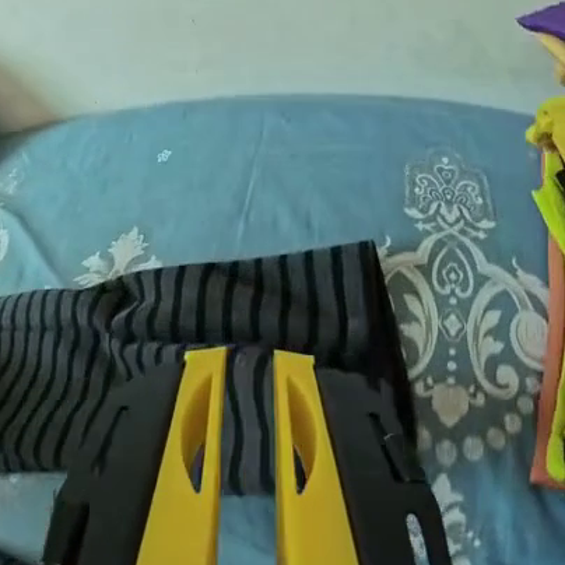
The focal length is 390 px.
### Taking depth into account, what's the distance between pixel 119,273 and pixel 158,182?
About 4.6 inches.

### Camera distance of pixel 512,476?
About 8.4 inches.

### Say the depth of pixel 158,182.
About 16.6 inches.

